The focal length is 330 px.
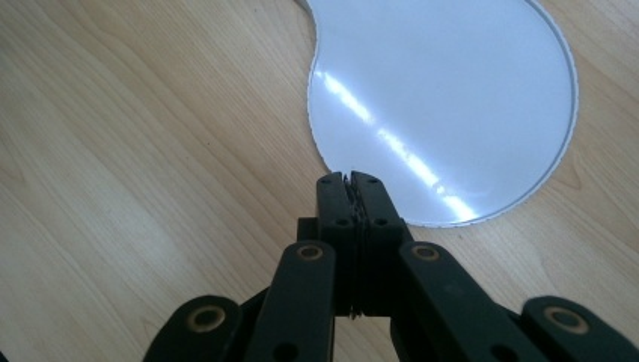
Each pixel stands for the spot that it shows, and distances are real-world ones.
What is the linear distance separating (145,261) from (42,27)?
0.640 feet

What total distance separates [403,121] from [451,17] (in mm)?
76

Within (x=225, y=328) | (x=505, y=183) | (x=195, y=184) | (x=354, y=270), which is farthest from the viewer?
(x=195, y=184)

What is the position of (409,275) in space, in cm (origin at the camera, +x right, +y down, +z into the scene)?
(1.8, 1.9, 6.6)

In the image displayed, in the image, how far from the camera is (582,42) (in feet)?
0.706

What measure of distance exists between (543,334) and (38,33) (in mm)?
346

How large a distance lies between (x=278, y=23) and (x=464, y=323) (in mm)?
232

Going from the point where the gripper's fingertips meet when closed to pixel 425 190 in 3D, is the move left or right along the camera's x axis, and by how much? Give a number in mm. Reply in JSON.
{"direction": "right", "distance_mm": 59}

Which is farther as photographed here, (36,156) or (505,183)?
(36,156)

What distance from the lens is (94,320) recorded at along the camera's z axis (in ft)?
0.784

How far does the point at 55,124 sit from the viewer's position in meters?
0.246

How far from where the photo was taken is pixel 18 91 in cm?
24.9

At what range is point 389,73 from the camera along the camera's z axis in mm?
215

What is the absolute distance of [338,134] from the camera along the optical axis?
0.701 ft

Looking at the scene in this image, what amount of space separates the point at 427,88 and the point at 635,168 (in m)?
0.144

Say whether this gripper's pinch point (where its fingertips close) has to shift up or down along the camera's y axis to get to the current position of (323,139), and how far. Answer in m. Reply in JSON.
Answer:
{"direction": "up", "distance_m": 0.033}

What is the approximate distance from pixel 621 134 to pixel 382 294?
0.230 meters

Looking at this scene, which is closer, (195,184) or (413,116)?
(413,116)

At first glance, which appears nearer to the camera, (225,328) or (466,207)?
(225,328)

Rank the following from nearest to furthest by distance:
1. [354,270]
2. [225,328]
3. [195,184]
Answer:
[225,328], [354,270], [195,184]

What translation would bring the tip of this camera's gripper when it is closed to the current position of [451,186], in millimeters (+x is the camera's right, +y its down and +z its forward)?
(75, -3, 95)

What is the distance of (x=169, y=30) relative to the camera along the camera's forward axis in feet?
0.786

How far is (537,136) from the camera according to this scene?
0.206 m

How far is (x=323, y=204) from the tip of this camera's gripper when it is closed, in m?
0.021

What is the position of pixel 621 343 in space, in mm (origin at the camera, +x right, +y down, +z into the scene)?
(45, 24, 48)

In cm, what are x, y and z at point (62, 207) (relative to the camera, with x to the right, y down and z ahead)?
(-19.2, 2.0, 24.4)

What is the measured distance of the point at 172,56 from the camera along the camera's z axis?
0.783 ft
